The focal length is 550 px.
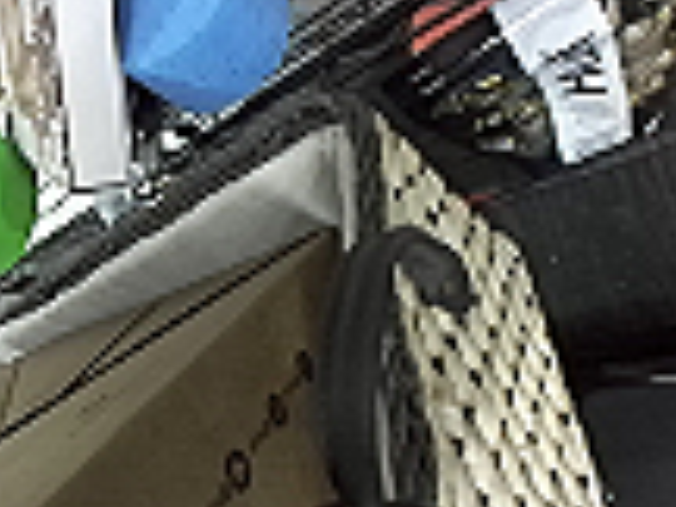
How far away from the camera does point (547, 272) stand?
0.830 metres

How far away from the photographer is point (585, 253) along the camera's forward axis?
31.69 inches

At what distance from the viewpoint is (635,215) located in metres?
0.777

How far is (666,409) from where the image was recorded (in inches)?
27.68

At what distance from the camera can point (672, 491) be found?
690 millimetres

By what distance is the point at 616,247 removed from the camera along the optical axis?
0.785 metres

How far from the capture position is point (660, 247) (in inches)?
29.79
